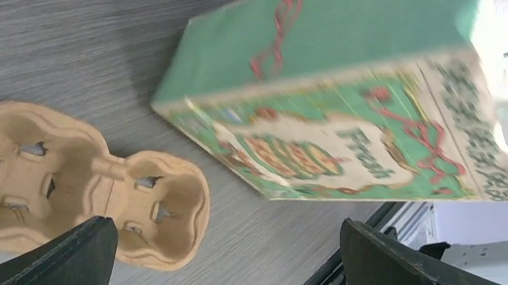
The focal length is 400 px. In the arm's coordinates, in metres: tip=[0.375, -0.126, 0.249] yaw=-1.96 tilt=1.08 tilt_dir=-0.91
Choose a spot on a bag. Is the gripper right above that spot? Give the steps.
Bag: pixel (346, 84)
Going straight down, the gripper lands at: (33, 197)
Error right in the image: about 0.126 m
Error up in the image: about 0.078 m
Image right, in the arm's axes = (cos(yaw), sin(yaw)) = (cos(-1.96), sin(-1.96)) = (-0.379, -0.925)
Image up, in the arm's axes = (-sin(yaw), cos(yaw)) = (0.925, -0.379)
Move = error right * image right + error up * image up = 0.126 * (-0.379, -0.925) + 0.078 * (0.925, -0.379) = (0.024, -0.146) m
Target = tip + move = (0.375, -0.126) + (0.024, -0.146) = (0.399, -0.272) m
Distance to move = sqrt(0.024^2 + (-0.146)^2) = 0.148 m
Lined up (within 0.02 m)? 0.148 >= 0.02, so no
